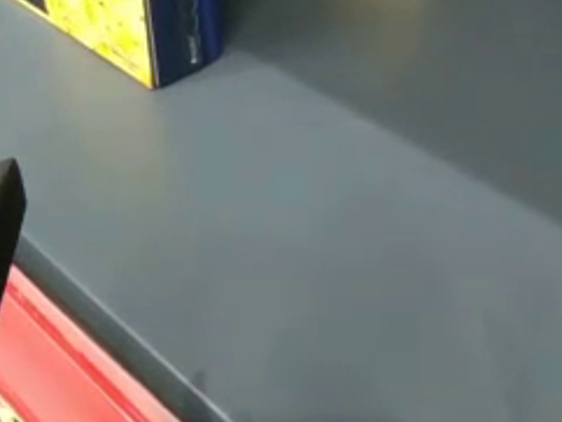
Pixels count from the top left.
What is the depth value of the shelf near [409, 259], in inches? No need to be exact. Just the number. 10
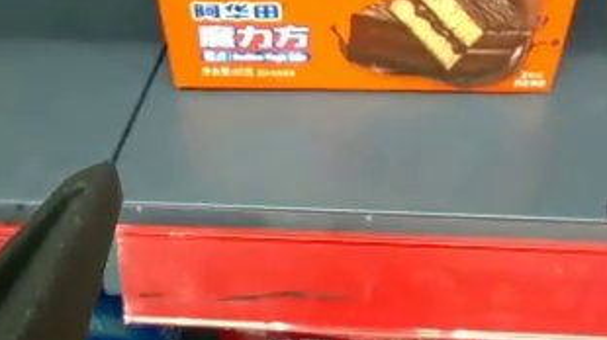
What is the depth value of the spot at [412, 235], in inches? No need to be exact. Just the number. 9
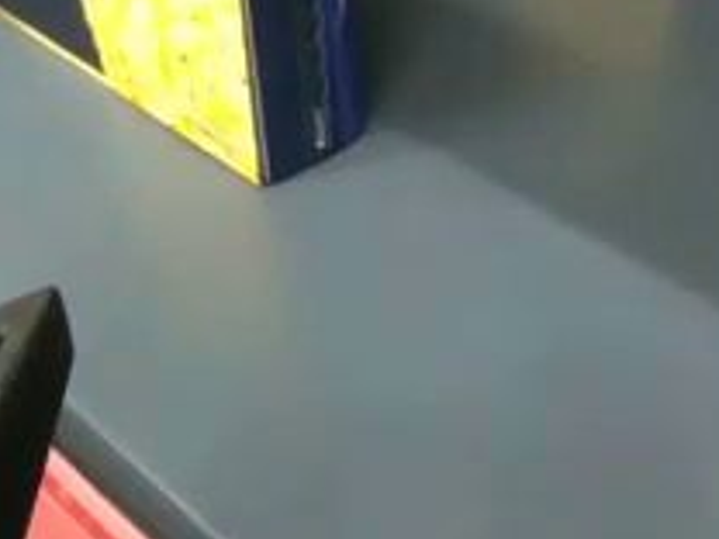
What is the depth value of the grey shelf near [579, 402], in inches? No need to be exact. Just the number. 10
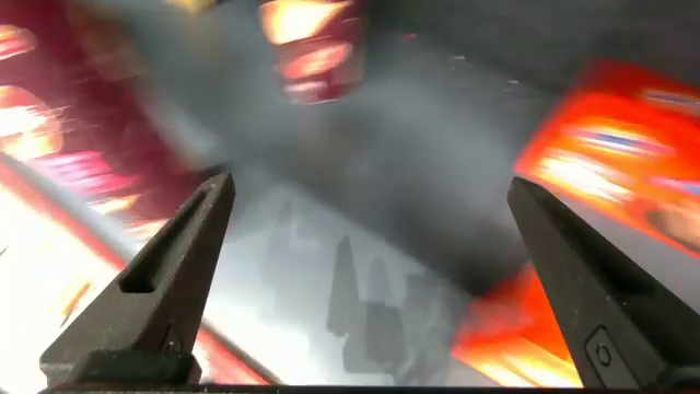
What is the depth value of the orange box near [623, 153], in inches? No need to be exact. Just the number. 11
